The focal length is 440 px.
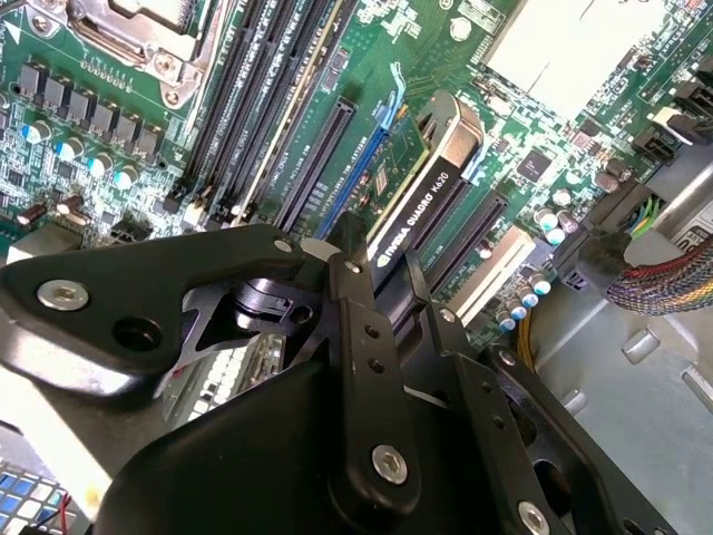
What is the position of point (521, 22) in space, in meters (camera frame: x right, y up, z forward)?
(0.064, 0.094, 0.168)

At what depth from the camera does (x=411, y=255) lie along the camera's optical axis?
0.492 feet

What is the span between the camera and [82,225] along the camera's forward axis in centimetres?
22.1

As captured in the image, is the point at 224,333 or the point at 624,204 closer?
the point at 224,333

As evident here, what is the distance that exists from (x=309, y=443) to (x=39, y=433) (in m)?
0.038

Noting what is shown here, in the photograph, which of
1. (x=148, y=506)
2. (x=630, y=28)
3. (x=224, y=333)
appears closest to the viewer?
(x=148, y=506)

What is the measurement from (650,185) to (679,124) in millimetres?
27

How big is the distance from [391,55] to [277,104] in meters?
0.052

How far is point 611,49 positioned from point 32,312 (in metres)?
0.204

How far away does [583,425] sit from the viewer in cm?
18.2

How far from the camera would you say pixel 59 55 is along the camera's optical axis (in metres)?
0.182

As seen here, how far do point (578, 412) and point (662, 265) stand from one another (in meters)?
0.077

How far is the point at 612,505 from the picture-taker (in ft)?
0.267

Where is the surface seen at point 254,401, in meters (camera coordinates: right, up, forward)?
(-0.016, -0.022, 0.072)

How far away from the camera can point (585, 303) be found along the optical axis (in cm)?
21.0

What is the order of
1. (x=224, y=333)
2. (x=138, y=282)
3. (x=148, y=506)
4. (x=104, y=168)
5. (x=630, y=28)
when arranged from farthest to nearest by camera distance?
1. (x=104, y=168)
2. (x=630, y=28)
3. (x=224, y=333)
4. (x=138, y=282)
5. (x=148, y=506)

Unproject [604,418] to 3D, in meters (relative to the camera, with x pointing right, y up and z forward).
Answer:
(0.100, -0.061, 0.175)

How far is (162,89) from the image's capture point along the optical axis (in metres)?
0.186

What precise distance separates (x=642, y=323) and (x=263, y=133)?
7.03 inches

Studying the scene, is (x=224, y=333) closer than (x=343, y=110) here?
Yes

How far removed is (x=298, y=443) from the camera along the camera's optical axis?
0.223 feet

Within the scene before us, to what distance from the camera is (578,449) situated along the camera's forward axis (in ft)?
0.309

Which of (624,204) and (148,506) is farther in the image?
(624,204)
